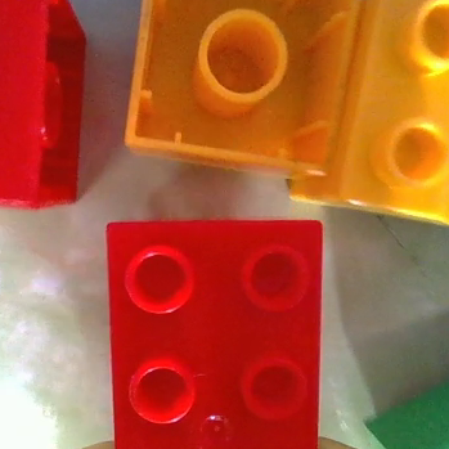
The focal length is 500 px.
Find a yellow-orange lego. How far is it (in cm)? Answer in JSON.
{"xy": [243, 55], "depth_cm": 8.2}
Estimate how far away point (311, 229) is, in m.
0.069
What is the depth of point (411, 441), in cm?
9.4
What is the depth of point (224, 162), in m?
0.083
